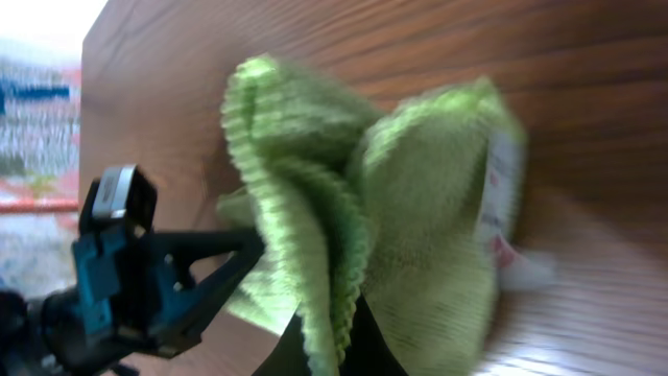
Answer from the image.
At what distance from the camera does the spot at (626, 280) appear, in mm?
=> About 112mm.
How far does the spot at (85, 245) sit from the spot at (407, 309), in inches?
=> About 7.1in.
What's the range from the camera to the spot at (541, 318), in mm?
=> About 129mm.
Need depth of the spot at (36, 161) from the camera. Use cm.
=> About 88.1cm.
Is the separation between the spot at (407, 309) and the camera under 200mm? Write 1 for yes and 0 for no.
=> 1
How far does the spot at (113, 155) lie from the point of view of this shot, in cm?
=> About 55.4cm.
